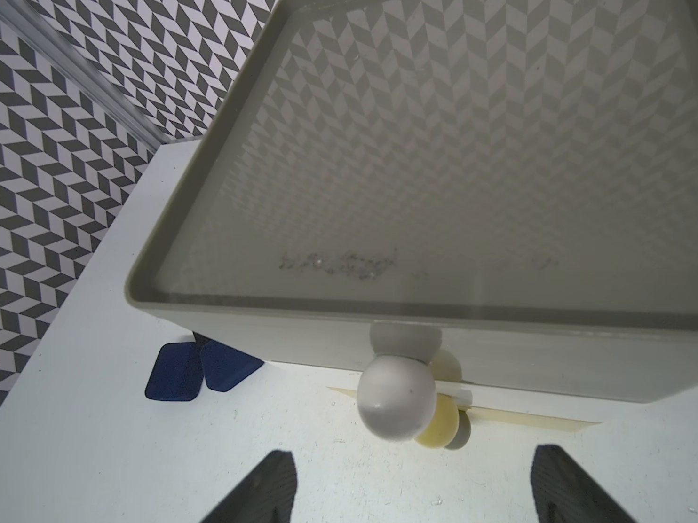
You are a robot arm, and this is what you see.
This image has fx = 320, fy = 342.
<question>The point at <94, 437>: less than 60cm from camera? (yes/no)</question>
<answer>Yes</answer>
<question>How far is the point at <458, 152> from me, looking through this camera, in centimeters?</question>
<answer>The depth is 11cm.</answer>
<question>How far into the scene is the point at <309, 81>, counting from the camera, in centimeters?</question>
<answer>The point at <309, 81> sits about 16cm away.</answer>
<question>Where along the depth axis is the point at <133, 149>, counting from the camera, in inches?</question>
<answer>About 27in.</answer>
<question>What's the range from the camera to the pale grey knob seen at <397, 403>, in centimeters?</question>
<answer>10cm or so.</answer>
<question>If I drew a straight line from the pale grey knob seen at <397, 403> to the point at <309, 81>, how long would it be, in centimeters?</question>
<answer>About 14cm apart.</answer>
